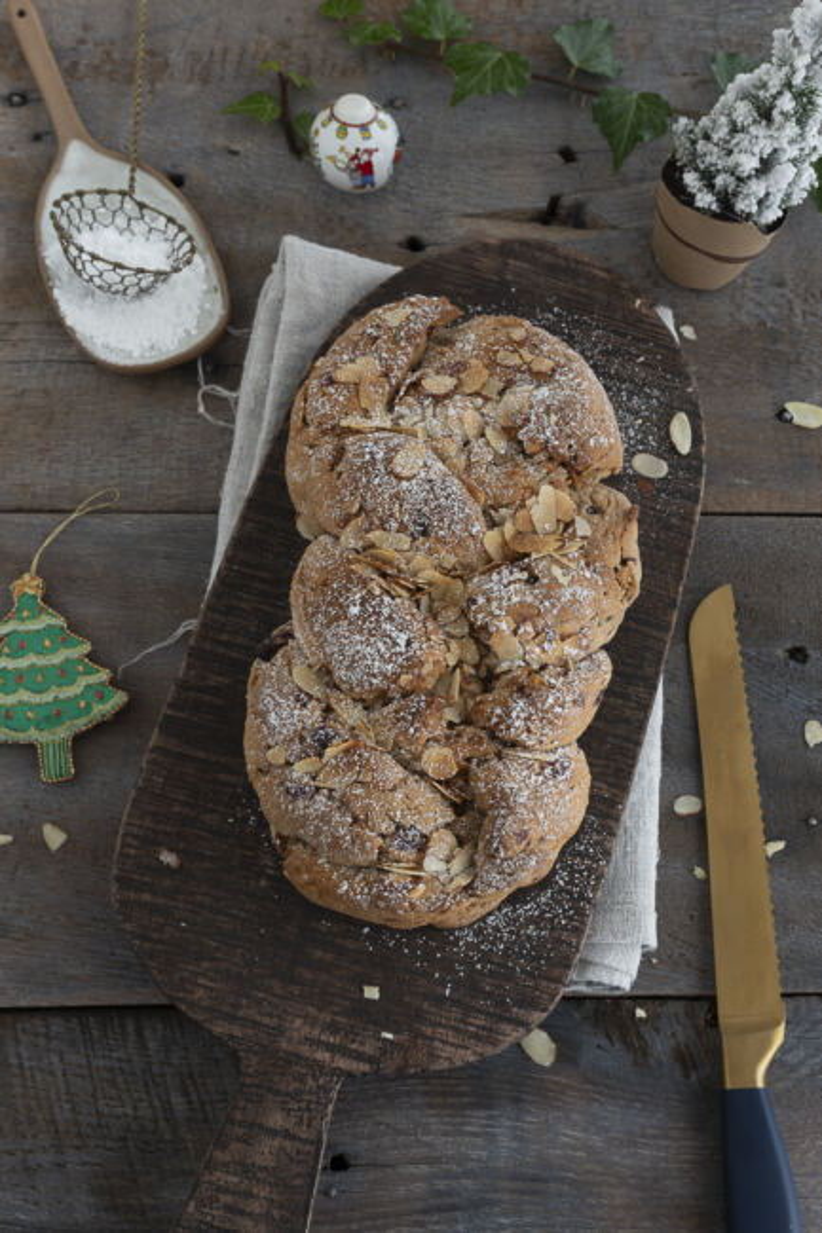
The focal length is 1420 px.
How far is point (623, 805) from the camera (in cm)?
64.9
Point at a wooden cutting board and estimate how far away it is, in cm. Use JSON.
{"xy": [236, 864], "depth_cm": 64.0}
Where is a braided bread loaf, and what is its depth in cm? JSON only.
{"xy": [439, 615], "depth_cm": 59.8}
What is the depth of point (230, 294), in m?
0.739
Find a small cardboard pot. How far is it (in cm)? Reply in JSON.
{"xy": [699, 241], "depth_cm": 70.3}
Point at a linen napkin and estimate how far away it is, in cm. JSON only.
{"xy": [259, 418], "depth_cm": 71.2}
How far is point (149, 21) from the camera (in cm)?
76.6
